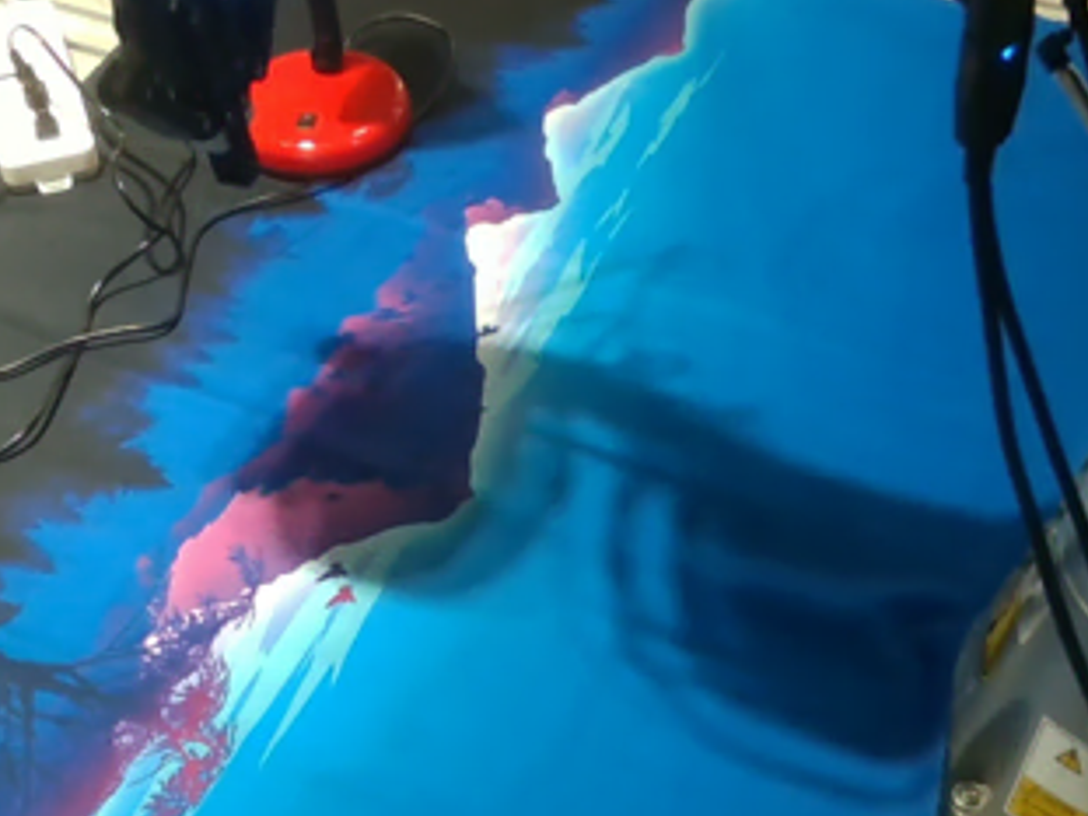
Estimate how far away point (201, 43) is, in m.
0.765
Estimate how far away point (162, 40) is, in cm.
75.1
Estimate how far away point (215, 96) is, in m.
0.792
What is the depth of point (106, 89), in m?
0.749
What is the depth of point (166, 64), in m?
0.768
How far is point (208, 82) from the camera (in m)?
0.778
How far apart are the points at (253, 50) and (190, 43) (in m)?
0.058
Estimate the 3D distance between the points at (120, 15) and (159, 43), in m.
0.021
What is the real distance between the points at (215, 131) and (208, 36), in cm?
5.2
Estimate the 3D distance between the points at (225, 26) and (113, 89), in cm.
7.1
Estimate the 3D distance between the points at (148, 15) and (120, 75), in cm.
3.0
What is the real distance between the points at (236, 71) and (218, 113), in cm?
2.4
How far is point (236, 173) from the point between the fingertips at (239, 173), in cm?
1.6
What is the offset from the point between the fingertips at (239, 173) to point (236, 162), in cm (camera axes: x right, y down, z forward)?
0.1, -0.1, -2.1
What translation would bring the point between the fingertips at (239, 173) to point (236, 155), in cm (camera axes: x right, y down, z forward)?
0.1, -0.4, -2.5
